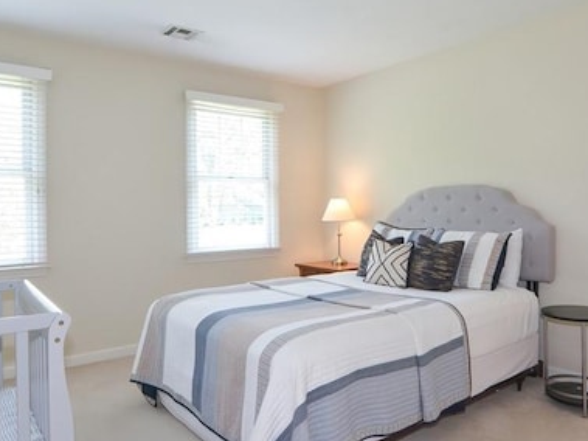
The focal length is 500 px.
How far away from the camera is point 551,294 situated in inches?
131

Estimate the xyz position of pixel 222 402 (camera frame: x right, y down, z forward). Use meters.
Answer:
(-0.31, 0.82, 2.29)

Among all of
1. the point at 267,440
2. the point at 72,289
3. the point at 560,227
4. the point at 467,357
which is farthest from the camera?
the point at 72,289

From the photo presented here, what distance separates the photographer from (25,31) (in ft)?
12.2

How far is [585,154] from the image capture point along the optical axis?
311cm

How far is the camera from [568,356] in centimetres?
325

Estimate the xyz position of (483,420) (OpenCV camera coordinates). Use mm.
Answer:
(1073, 1126, 2729)

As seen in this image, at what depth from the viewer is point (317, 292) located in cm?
313

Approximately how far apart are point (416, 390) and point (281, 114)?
3.43 metres

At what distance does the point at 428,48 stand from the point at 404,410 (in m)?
2.98

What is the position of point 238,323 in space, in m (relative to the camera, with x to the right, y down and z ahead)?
(-0.26, 0.49, 2.42)

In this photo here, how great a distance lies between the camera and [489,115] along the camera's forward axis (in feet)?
12.2

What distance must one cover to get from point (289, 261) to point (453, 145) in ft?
6.88

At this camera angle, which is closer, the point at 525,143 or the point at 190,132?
the point at 525,143

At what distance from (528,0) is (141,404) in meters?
3.51

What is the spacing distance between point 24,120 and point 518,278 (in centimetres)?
374

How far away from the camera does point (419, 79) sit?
426cm

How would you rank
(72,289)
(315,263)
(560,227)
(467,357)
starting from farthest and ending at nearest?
1. (315,263)
2. (72,289)
3. (560,227)
4. (467,357)

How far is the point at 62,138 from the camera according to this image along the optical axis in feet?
12.9

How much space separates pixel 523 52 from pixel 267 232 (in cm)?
284

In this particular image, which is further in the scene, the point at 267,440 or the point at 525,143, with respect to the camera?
the point at 525,143

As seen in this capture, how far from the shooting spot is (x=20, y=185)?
382cm
